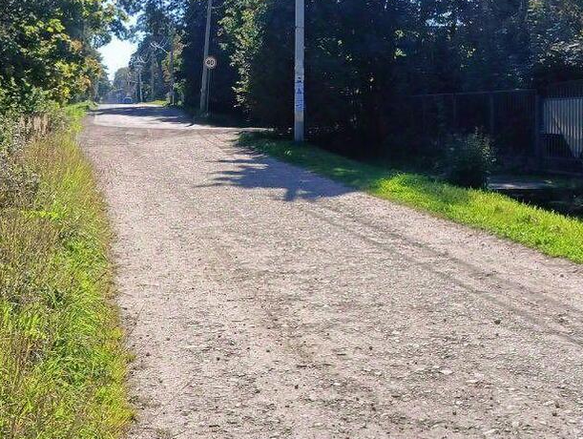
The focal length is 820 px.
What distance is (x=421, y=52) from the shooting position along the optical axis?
2421 centimetres

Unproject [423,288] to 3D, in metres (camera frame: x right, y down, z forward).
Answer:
(1.21, 0.62, 7.54)

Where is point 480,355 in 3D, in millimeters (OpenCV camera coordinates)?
(1302, 924, 5704)

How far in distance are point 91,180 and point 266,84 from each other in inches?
483

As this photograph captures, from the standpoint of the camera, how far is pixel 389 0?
2532 centimetres

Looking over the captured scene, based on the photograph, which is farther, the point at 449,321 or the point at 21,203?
the point at 21,203

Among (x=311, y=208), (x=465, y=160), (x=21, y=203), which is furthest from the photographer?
(x=465, y=160)

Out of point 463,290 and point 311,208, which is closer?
point 463,290

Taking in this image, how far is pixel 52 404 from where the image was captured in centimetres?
431

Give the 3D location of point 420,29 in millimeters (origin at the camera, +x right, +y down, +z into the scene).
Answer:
(4009, -5908, 24785)

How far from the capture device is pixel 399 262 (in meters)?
8.59

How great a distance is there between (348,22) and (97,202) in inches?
587

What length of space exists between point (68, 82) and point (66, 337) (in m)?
18.9

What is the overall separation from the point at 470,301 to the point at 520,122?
528 inches

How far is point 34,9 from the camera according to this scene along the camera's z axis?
1711 cm

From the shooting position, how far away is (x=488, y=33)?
22144 millimetres

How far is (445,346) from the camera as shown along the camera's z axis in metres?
5.90

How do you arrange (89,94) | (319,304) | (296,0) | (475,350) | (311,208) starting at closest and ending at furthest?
(475,350) → (319,304) → (311,208) → (296,0) → (89,94)

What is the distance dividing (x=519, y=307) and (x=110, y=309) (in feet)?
11.1

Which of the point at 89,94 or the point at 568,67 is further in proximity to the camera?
the point at 89,94

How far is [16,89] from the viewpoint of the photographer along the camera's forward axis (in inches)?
695

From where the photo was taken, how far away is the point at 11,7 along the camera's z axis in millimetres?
16865

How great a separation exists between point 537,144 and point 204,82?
30253mm
